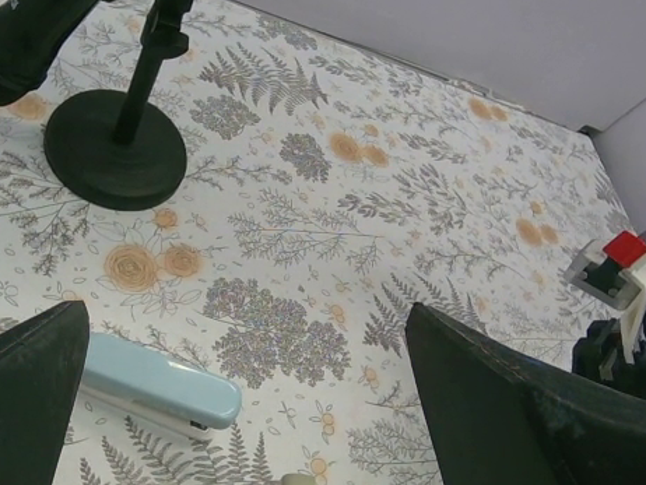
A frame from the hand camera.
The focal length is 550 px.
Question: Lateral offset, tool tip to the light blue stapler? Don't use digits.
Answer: left: seven centimetres

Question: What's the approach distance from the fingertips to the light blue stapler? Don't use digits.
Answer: seven centimetres

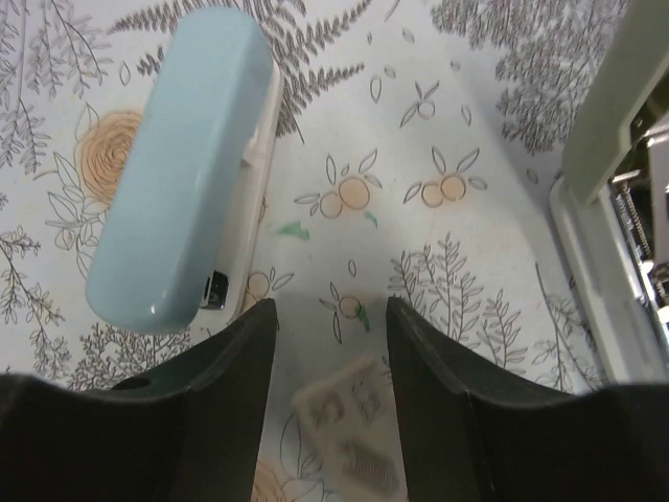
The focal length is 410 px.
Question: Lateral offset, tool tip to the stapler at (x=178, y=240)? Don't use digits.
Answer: left: four centimetres

